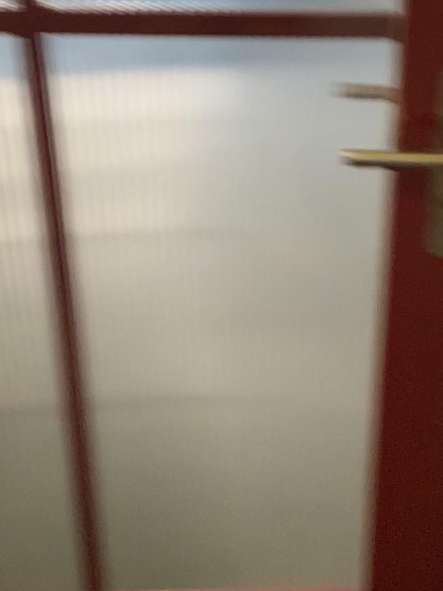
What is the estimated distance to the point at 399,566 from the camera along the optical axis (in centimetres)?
149

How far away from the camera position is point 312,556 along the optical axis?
6.64 ft

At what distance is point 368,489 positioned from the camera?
55.9 inches

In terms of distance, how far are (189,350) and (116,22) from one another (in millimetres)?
1409

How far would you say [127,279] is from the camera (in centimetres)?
275

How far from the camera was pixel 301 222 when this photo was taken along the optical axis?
292cm

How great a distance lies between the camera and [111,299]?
2.67 metres

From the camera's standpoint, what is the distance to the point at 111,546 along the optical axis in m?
2.04

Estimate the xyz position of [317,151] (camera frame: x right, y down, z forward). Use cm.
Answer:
(29, -43, 322)

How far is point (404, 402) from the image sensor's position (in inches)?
52.5

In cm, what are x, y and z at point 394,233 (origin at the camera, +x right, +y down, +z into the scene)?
(20, -7, 123)

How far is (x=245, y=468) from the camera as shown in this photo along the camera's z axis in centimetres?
216

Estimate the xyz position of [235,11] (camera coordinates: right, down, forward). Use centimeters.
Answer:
(1, -30, 113)
